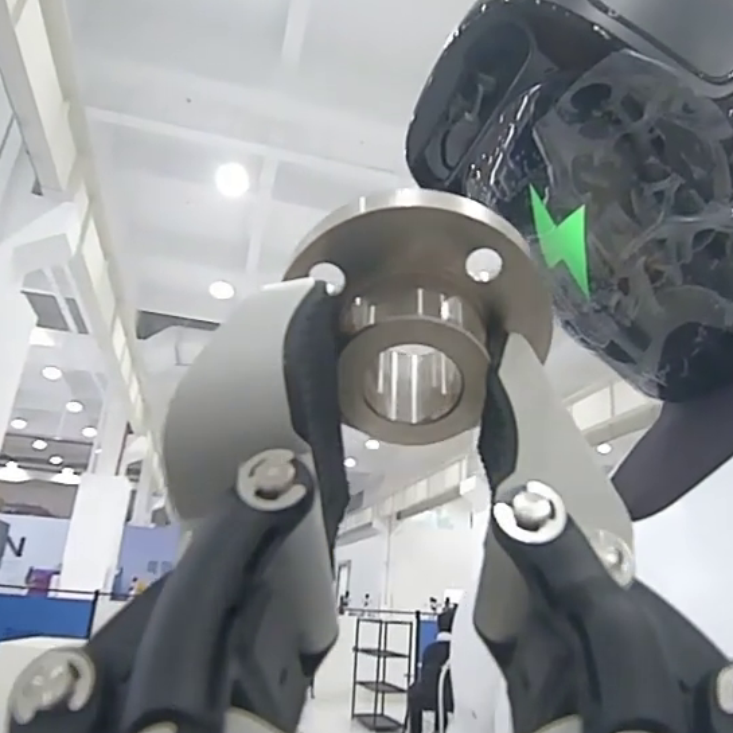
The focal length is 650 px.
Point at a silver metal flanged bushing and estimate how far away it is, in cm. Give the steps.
Position in the image: (431, 272)
Edge pixels: (345, 343), (535, 265)
Span in the image = √((535 − 345)² + (343 − 265)²) = 205 px
True span ≈ 3.9 cm
Distance = focal length × true span / span in the image = 650 × 3.9 / 205 = 12.4 cm
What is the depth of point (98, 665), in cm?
7.3
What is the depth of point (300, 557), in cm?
8.7
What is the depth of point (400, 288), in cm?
12.1
